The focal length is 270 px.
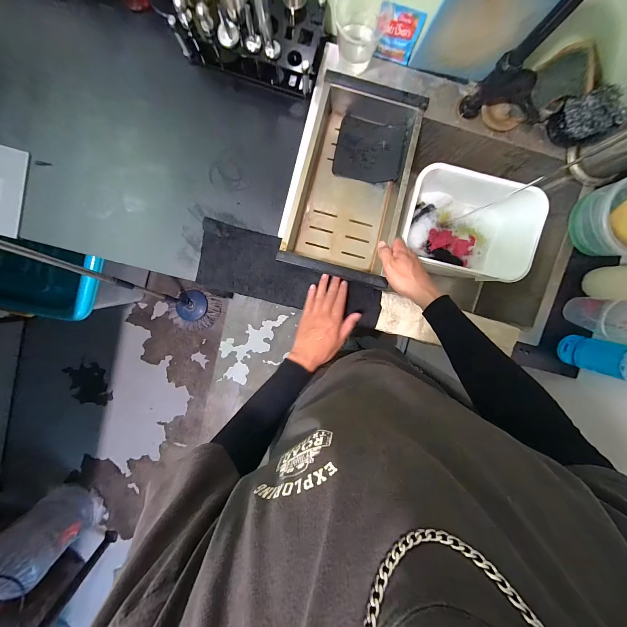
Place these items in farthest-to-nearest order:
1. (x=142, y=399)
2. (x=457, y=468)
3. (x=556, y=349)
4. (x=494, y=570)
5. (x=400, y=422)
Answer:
(x=142, y=399), (x=556, y=349), (x=400, y=422), (x=457, y=468), (x=494, y=570)

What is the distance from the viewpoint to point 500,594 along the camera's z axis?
13.4 centimetres

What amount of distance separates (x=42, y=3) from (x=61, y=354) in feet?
5.007

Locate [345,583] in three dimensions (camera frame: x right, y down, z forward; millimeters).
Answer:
(17, 144, 143)

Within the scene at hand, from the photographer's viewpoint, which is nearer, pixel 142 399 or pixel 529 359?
pixel 529 359

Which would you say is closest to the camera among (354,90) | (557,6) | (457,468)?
(457,468)

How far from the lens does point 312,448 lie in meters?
0.235

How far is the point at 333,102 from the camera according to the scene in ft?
1.795

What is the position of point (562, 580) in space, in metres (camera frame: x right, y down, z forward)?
(0.130, 0.140, 0.140)

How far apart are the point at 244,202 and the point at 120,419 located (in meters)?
1.582

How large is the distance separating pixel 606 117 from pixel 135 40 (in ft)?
2.783

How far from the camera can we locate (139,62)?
51.4 cm

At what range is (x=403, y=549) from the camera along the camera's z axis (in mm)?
155

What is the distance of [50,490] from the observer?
4.695 feet

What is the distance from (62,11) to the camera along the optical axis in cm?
49.7

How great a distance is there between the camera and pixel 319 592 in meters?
0.140

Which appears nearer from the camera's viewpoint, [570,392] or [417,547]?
[417,547]

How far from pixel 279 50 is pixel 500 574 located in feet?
2.185

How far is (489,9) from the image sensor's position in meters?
0.369

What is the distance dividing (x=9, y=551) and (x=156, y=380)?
85.8cm

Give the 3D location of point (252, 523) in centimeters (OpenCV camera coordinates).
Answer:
(-4.4, 14.9, 19.0)

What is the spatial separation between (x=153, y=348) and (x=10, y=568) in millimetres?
1006

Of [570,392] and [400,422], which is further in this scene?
[570,392]
